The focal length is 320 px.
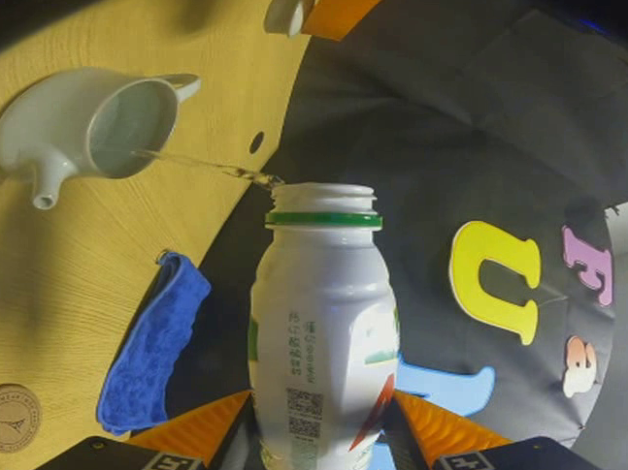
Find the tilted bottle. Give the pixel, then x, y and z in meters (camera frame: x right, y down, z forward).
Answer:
(323,332), at (0.003, 0.033, 0.092)

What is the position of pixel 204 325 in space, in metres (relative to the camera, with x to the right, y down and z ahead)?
(-0.180, 0.160, 0.481)

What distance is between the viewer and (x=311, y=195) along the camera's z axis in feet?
0.335

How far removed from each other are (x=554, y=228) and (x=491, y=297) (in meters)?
0.336

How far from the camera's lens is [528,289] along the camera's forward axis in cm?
60.4

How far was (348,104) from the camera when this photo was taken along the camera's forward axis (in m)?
0.831

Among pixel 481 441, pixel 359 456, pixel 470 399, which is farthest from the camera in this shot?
pixel 470 399

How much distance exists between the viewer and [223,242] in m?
0.540

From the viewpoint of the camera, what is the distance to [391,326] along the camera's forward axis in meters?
0.103

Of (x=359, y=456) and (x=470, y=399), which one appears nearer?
(x=359, y=456)

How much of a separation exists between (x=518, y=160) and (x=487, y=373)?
2.334ft

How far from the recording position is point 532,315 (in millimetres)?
568

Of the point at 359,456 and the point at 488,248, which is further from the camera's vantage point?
the point at 488,248

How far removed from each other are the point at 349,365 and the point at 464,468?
0.172 feet

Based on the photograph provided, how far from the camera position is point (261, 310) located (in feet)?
0.331

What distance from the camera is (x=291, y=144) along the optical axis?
804 millimetres

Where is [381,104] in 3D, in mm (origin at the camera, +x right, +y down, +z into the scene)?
(188, -434, 833)

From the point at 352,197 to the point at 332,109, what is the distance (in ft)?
2.698
